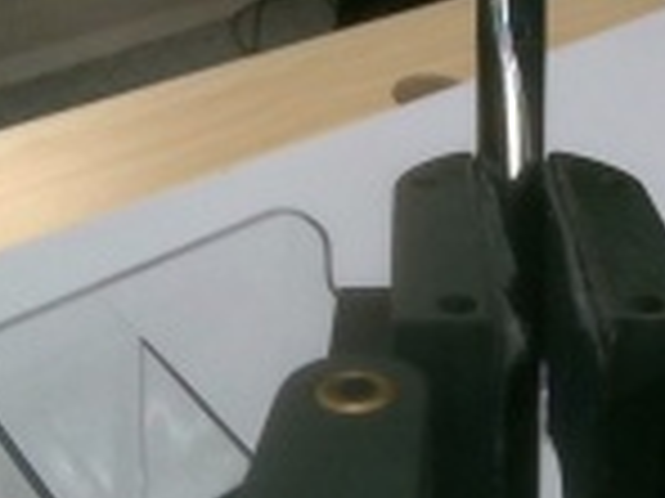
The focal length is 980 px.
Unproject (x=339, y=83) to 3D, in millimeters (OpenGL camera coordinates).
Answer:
(5, 90, -521)

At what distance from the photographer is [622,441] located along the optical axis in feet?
0.248

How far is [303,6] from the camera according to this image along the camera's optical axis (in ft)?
6.615

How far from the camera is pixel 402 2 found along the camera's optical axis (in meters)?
1.556

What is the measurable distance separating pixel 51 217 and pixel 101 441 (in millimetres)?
203

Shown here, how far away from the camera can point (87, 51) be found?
176.4cm

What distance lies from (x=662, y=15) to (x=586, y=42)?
0.250ft

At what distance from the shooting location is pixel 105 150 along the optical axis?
0.456 metres

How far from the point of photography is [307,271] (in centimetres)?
24.1

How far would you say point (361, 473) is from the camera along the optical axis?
2.46 inches

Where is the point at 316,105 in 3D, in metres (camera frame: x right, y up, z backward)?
(-0.007, 0.075, -0.503)

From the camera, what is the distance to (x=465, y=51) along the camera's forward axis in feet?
1.852

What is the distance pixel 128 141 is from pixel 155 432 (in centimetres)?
25.1

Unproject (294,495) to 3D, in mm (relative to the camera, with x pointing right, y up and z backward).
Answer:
(-2, -15, -61)

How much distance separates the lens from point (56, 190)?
430mm

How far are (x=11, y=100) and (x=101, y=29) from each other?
23.9 centimetres
